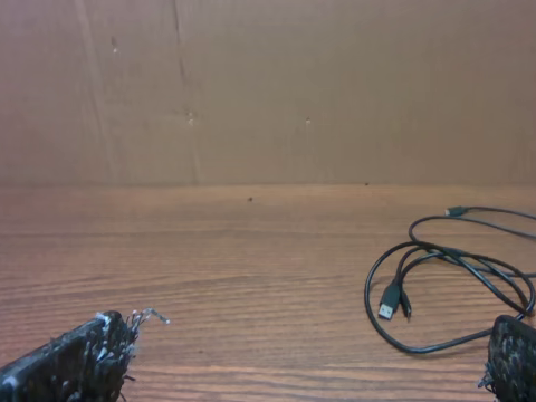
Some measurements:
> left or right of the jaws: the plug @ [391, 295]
right
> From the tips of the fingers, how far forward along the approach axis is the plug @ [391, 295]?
approximately 22.2 cm
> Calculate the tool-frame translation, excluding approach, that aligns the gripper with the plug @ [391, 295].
7.6 cm to the right, then 16.9 cm down
